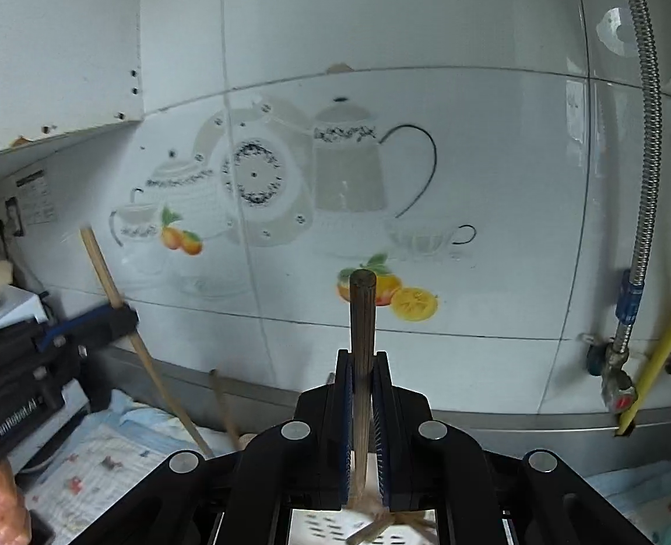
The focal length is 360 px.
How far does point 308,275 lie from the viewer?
1.197 ft

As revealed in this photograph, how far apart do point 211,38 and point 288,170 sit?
0.165 metres

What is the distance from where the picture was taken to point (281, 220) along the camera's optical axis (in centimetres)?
34.8

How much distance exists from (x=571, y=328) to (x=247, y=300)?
35.2 cm

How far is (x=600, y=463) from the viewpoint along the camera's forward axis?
1.054ft

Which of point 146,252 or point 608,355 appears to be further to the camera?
point 146,252

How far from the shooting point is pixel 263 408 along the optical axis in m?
0.437

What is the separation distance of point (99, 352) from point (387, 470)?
2.215 ft

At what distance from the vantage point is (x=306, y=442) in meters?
0.075

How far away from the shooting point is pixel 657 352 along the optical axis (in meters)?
0.257

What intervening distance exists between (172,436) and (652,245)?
68.3 centimetres

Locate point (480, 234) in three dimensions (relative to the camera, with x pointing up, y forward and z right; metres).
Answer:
(0.033, 0.294, 0.126)

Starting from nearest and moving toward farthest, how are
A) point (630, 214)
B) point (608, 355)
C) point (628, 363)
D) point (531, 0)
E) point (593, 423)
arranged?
point (531, 0) < point (630, 214) < point (608, 355) < point (628, 363) < point (593, 423)

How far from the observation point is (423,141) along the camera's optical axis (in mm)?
277

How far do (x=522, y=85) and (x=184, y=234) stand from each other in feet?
1.247

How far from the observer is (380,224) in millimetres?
319

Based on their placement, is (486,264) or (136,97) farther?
(136,97)

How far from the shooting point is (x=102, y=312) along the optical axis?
16.1 cm

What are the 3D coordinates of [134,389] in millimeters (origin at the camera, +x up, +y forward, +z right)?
(-209, 553, -367)

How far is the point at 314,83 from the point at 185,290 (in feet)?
0.968

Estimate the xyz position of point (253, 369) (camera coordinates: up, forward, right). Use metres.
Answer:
(-0.128, 0.453, -0.109)

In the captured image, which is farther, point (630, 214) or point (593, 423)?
point (593, 423)

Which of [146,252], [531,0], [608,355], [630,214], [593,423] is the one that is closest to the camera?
[531,0]
